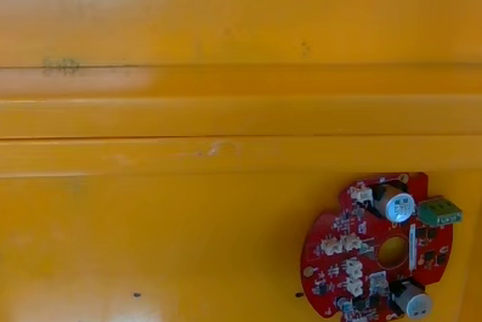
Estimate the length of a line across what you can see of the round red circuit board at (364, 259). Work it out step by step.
Actual size ≈ 7.6 cm
Edge pixels: (312, 307), (416, 213)
Size in the image = √((416 − 312)² + (307 − 213)²) = 140 px
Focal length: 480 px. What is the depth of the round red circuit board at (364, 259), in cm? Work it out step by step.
Depth = focal length × actual size ÷ size in the image = 480 × 7.6 ÷ 140 = 26.1 cm
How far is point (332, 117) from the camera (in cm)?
17.8
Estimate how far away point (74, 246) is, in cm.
26.6
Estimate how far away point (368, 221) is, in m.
0.252
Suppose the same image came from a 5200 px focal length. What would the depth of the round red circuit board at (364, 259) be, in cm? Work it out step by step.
Depth = focal length × actual size ÷ size in the image = 5200 × 7.6 ÷ 140 = 282.3 cm
